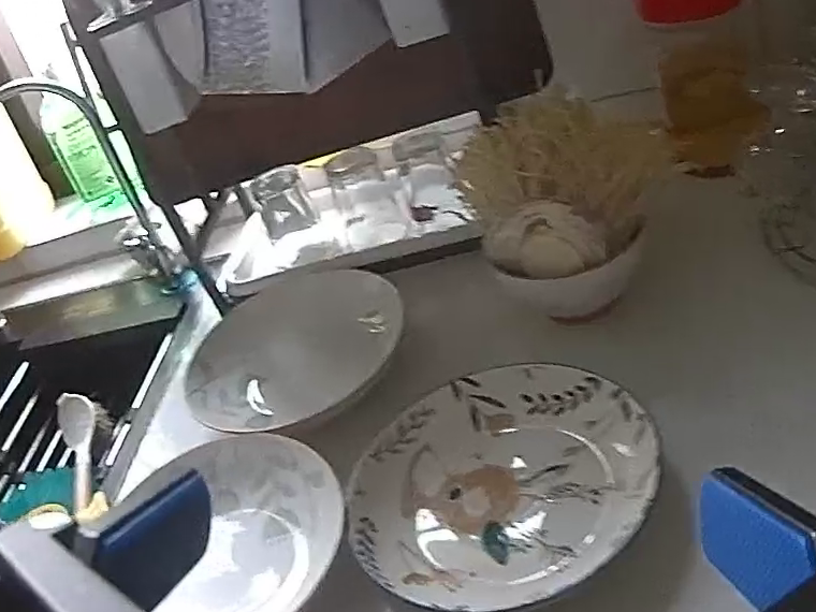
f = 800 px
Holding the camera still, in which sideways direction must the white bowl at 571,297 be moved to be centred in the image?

left

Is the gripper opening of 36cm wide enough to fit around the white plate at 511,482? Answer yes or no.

yes

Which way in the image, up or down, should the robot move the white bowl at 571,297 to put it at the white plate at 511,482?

down

